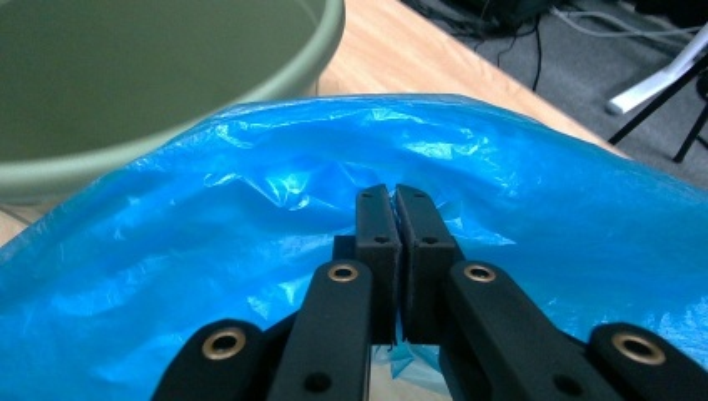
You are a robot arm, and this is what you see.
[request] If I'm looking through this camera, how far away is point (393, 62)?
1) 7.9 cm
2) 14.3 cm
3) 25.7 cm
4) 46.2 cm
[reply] 4) 46.2 cm
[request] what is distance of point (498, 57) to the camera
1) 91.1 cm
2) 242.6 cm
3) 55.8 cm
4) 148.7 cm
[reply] 4) 148.7 cm
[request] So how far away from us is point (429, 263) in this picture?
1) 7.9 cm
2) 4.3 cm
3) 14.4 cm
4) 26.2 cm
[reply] 1) 7.9 cm
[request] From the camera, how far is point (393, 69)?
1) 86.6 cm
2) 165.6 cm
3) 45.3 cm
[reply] 3) 45.3 cm
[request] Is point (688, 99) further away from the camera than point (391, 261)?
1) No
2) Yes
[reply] 2) Yes
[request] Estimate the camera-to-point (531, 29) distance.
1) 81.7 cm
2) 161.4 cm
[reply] 2) 161.4 cm
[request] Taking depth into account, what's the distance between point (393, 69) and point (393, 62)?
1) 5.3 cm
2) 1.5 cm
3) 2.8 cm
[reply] 2) 1.5 cm
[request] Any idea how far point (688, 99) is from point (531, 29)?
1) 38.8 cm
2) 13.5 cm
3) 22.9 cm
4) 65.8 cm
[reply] 4) 65.8 cm
